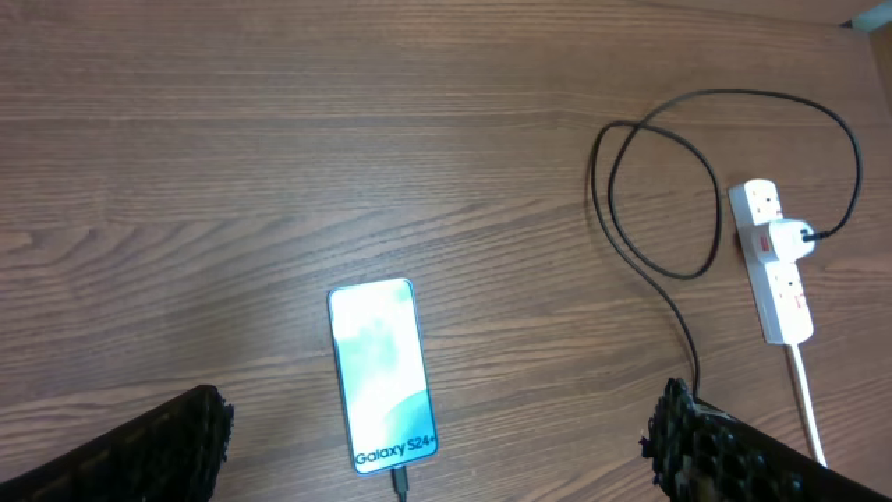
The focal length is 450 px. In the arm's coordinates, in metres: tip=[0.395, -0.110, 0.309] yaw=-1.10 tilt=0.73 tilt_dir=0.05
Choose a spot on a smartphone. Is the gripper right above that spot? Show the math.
Smartphone: pixel (377, 333)
Spot straight below the gripper: (316, 359)
Gap right in the image: about 0.050 m
Gap up in the image: about 0.022 m
Image right, in the arm's axes = (cos(yaw), sin(yaw)) = (cos(-1.10), sin(-1.10)) = (0.454, -0.891)
Image up, in the arm's axes = (-sin(yaw), cos(yaw)) = (0.891, 0.454)
Move = gap right * image right + gap up * image up = 0.050 * (0.454, -0.891) + 0.022 * (0.891, 0.454) = (0.042, -0.035) m
Target = tip + move = (0.395, -0.110) + (0.042, -0.035) = (0.437, -0.145) m
Distance to move = sqrt(0.042^2 + (-0.035)^2) = 0.055 m
Lined up (within 0.02 m)? 0.055 >= 0.02, so no
